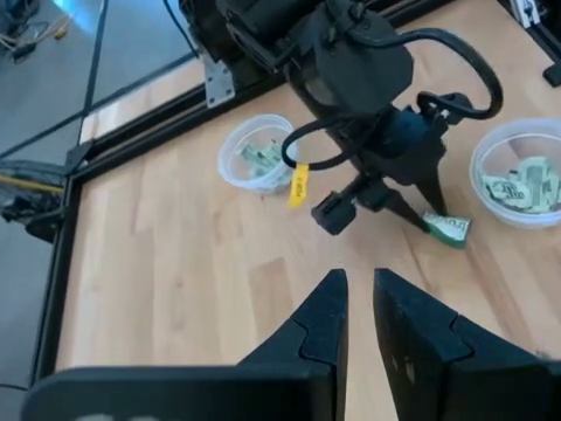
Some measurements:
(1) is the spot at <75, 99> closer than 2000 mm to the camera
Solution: No
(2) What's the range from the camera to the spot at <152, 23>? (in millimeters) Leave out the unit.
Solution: 3164
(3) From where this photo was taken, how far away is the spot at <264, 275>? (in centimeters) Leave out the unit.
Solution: 45.2
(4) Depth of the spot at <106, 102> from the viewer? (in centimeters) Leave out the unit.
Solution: 286.8
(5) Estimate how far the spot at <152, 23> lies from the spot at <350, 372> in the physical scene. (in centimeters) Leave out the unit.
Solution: 343.5
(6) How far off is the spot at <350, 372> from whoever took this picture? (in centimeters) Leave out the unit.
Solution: 35.7
